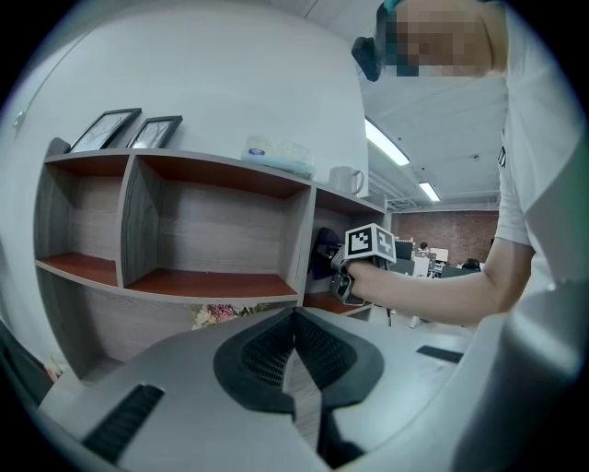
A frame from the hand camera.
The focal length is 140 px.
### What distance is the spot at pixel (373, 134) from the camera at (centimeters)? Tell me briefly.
130.2 centimeters from the camera.

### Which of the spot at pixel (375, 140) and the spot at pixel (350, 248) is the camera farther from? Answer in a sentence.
The spot at pixel (375, 140) is deeper.

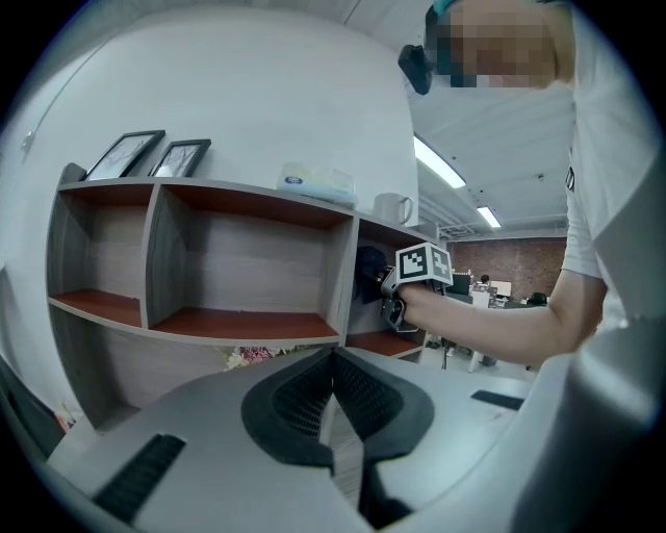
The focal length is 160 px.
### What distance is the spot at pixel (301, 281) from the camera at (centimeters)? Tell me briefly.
35.7 centimeters from the camera.

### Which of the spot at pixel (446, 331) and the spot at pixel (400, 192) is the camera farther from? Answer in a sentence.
The spot at pixel (400, 192) is deeper.

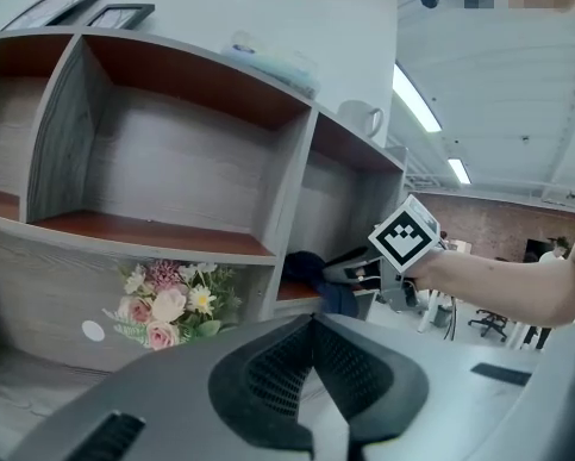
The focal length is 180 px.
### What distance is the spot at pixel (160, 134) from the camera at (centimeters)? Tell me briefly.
24.2 centimeters from the camera.

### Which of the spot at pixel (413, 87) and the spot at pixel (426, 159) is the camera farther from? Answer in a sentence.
The spot at pixel (426, 159) is deeper.

